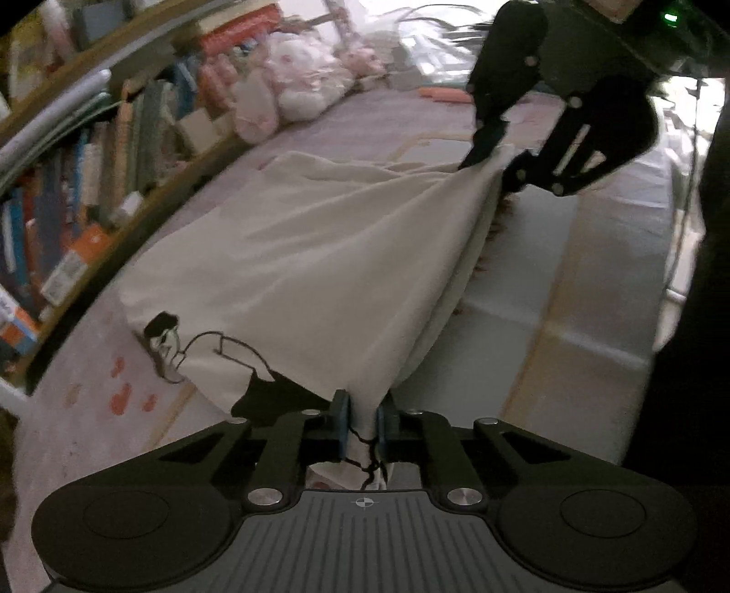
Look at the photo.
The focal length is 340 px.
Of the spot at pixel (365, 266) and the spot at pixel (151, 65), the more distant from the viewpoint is the spot at pixel (151, 65).
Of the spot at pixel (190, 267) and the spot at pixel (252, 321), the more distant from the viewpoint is the spot at pixel (190, 267).
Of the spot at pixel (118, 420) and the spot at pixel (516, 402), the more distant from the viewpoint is the spot at pixel (118, 420).
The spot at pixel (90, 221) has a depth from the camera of 42.1 centimeters.
